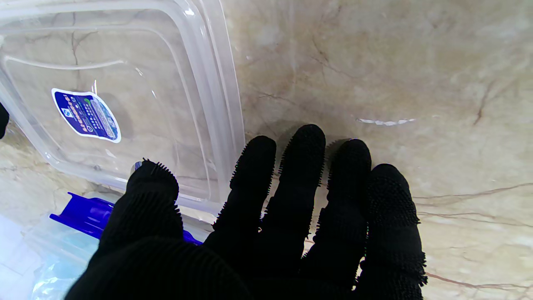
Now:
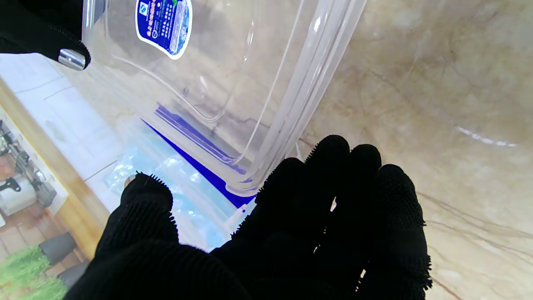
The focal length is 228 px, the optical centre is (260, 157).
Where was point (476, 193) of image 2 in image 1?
[406, 174]
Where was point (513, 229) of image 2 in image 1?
[453, 195]
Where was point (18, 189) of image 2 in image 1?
out of view
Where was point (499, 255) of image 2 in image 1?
[454, 224]
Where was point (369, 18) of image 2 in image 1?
[236, 45]
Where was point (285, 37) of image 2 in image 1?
[169, 85]
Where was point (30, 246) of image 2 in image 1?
out of view
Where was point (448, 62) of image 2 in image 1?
[323, 63]
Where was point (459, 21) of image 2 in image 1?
[313, 23]
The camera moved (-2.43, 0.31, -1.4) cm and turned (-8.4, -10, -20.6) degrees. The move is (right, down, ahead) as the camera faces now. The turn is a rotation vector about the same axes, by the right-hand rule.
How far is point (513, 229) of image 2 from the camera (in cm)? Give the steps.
Same point in image 1: (453, 195)
Lens distortion: too large to triangulate
Depth by eye ≈ 11.0 cm
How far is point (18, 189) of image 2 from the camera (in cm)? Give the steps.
Same point in image 1: out of view, so can't triangulate
Depth by eye ≈ 50.0 cm
